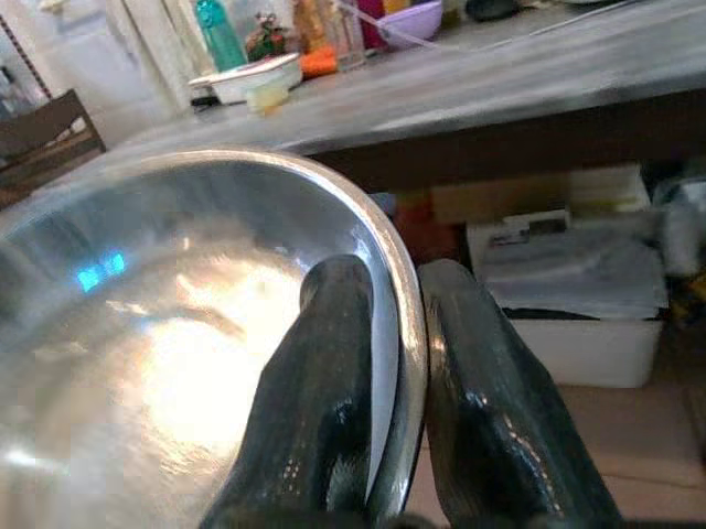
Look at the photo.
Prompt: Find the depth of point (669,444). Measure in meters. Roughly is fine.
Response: 0.83 meters from the camera.

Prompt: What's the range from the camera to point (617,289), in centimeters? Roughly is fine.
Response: Roughly 83 centimeters.

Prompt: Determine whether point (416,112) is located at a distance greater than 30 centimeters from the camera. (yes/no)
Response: Yes

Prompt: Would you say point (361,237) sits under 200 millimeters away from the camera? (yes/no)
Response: Yes

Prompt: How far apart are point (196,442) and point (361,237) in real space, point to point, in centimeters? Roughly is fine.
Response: ~7 centimeters

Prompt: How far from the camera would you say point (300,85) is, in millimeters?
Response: Somewhere near 890 millimeters.

